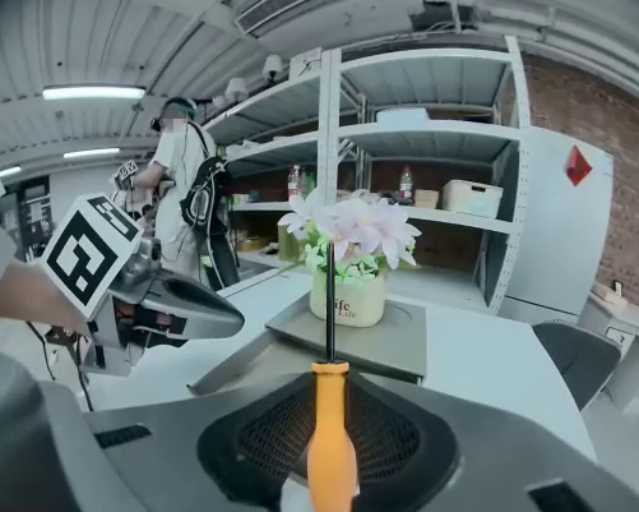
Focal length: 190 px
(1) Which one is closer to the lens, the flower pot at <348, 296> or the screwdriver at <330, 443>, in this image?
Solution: screwdriver
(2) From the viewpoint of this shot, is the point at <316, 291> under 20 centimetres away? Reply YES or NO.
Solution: NO
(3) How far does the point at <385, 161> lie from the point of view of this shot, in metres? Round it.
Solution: 1.44
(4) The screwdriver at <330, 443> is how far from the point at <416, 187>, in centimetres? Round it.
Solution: 162
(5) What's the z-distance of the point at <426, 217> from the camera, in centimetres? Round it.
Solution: 83
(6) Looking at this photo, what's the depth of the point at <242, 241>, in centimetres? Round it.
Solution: 169
